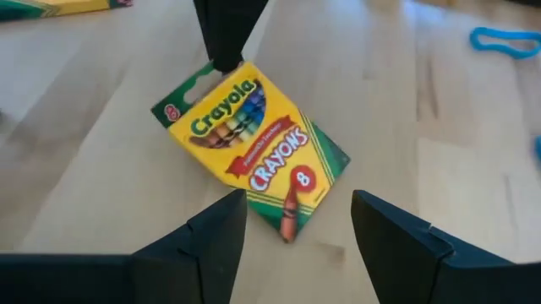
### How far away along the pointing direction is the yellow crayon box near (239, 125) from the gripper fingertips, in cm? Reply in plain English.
Along the tool axis, the yellow crayon box near (239, 125) sits beyond the tool tip by 6.7 centimeters.

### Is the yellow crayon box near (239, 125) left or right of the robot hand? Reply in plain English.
To reach the yellow crayon box near (239, 125), the hand has to go left.

